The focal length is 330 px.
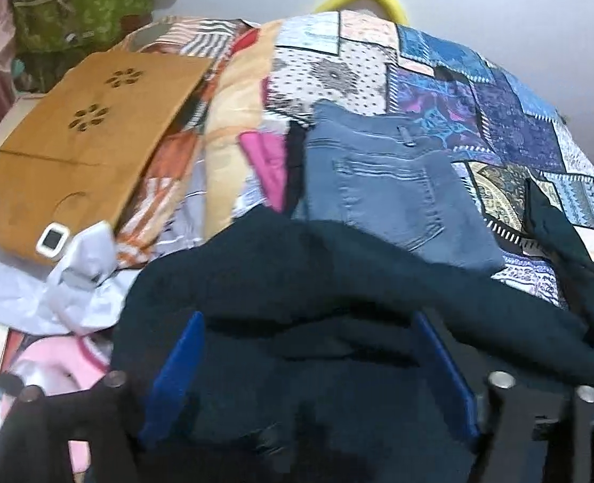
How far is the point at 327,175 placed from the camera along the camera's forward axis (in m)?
0.375

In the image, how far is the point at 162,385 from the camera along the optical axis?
72 mm

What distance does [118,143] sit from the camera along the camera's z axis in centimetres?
44.1

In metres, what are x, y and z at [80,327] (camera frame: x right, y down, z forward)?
(-0.250, 0.101, 0.309)

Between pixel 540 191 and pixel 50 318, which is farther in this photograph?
pixel 540 191

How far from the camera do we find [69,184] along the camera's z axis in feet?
1.268

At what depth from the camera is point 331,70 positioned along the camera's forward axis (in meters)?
0.551

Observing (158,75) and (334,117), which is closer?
(334,117)

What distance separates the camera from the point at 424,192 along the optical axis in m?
0.368

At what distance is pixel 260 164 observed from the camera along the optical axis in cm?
41.4

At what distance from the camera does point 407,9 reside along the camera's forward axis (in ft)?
3.659

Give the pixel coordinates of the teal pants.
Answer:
[334, 268]

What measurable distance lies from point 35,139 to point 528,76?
6.370 feet

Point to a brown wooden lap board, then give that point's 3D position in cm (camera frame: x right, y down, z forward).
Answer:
(93, 145), at (-32.3, -14.6, 43.0)

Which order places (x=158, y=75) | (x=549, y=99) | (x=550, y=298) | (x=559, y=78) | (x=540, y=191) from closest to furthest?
(x=550, y=298)
(x=540, y=191)
(x=158, y=75)
(x=559, y=78)
(x=549, y=99)

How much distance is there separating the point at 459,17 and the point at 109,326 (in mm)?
1631

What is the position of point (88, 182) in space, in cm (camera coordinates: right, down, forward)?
(-29.9, -8.1, 39.5)

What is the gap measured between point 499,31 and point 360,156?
4.545 ft

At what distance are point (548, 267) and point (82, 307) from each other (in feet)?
1.964
